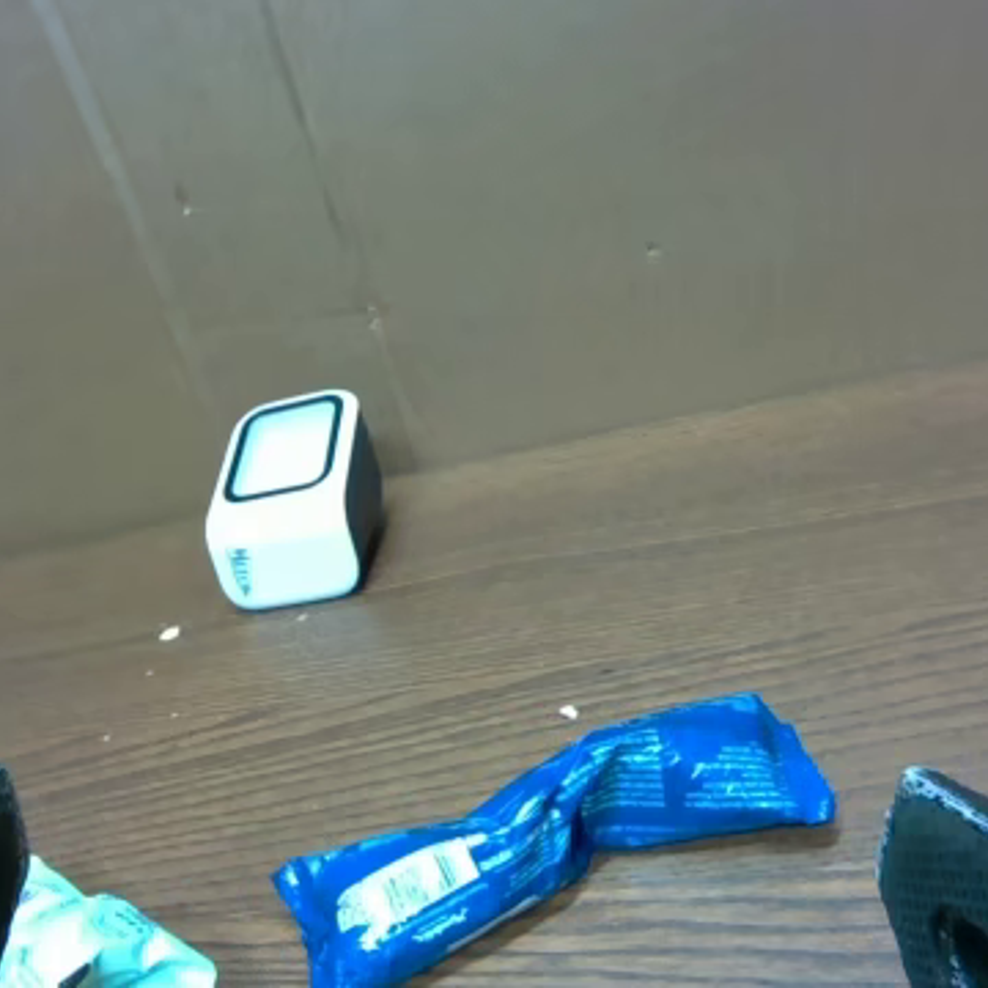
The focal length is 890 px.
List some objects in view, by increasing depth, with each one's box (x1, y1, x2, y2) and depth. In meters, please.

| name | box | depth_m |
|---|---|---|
| blue plastic wrapper | [274, 694, 834, 988] | 0.284 |
| white cube device | [206, 390, 381, 609] | 0.515 |

